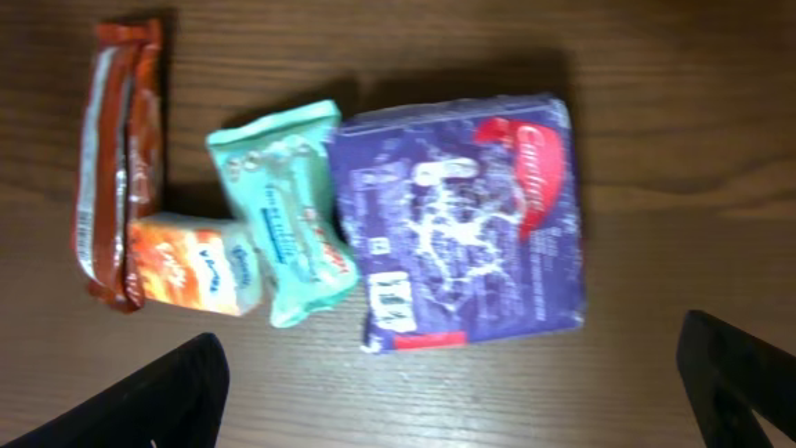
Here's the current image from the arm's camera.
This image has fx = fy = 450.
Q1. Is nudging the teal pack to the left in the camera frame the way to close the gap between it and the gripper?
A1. no

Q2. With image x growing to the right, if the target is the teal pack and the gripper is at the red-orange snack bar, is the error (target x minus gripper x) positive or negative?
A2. positive

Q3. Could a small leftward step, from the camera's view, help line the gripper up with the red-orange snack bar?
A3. yes

